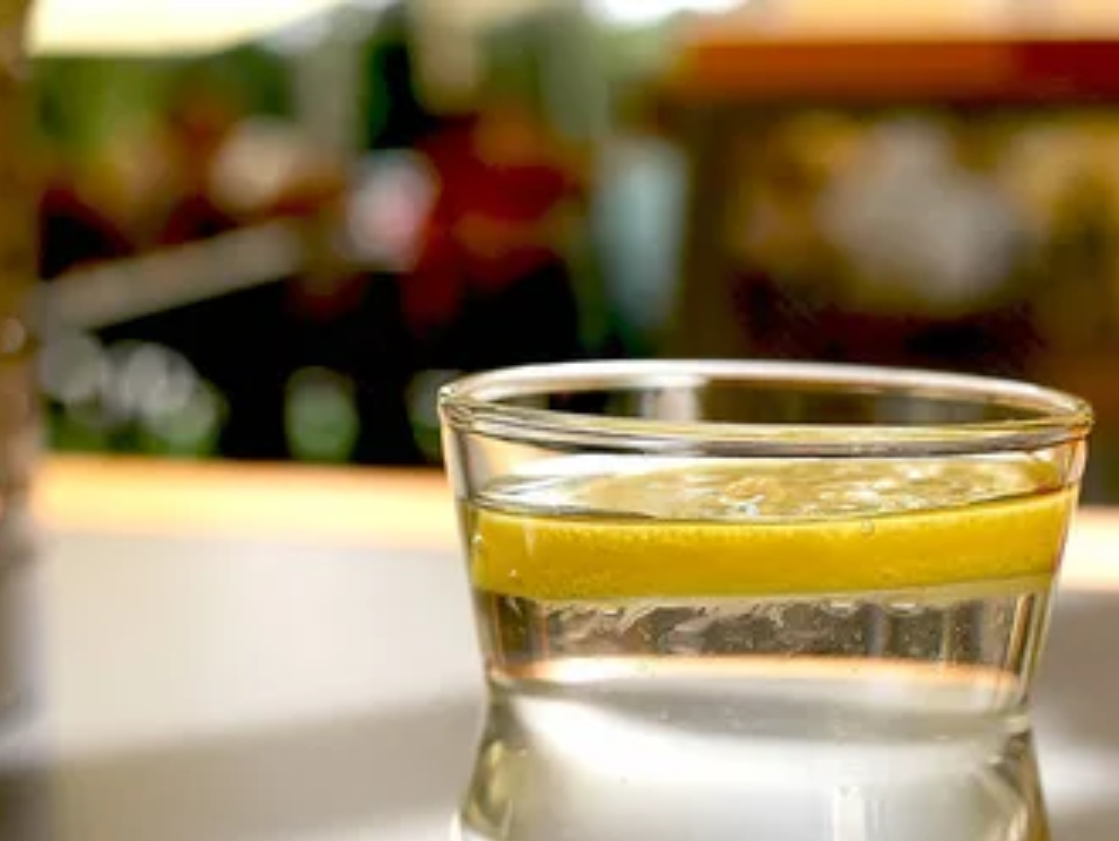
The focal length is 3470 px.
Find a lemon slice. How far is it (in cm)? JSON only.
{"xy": [771, 530], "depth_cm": 38.2}
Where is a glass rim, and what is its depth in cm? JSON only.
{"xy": [764, 435], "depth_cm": 37.3}
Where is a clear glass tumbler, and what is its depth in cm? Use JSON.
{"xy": [754, 771], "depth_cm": 38.8}
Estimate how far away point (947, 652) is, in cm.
39.2
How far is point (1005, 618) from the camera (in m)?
0.395
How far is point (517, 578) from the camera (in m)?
0.395
